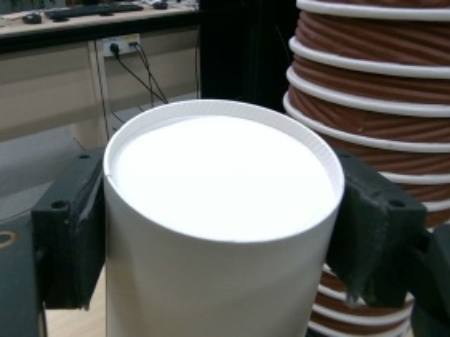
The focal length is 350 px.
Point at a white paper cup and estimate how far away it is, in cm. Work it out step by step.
Position in the image: (226, 180)
Edge pixels: (108, 218), (335, 218)
Span in the image = 335 - 108 = 227 px
True span ~ 4.9 cm
Depth = focal length * true span / span in the image = 350 * 4.9 / 227 = 7.6 cm
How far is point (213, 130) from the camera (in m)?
0.10
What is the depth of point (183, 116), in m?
0.11
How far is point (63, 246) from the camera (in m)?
0.07
